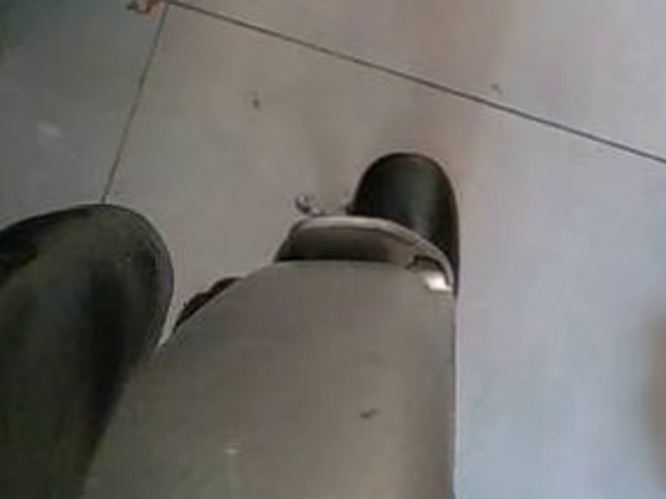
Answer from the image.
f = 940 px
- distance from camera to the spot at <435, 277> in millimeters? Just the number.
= 325
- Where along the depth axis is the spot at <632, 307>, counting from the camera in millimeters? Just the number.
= 611
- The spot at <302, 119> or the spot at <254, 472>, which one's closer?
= spot at <254, 472>
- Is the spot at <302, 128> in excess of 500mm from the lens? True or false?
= true
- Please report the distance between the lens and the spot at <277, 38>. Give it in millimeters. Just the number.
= 620
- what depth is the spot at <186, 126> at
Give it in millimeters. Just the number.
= 639
